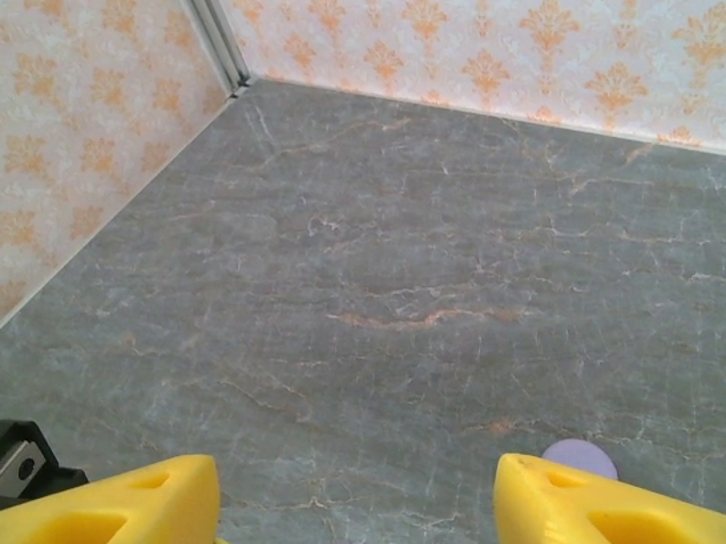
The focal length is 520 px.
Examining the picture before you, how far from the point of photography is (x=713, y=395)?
37.0 centimetres

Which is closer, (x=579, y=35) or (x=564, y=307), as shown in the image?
(x=564, y=307)

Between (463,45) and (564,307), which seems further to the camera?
(463,45)

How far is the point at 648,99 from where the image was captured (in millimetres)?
530

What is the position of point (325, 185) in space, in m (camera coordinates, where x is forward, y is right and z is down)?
(0.609, -0.045, -0.101)

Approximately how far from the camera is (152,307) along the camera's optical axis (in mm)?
554

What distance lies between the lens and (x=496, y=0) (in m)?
0.541

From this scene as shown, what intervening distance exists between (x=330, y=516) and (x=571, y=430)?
0.187 metres

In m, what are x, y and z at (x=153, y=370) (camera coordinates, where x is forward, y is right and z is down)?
(0.500, -0.205, 0.096)

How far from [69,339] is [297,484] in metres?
0.322

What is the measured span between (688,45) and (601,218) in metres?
0.172

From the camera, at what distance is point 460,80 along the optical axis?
2.084 ft

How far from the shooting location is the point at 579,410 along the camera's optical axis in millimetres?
385

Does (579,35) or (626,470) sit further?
(579,35)

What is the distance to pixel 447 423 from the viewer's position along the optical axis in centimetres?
40.2

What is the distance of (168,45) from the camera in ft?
2.472

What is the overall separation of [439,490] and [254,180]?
1.415 ft

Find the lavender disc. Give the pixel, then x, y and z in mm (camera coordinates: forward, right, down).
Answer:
(579, 456), at (348, 145, 125)
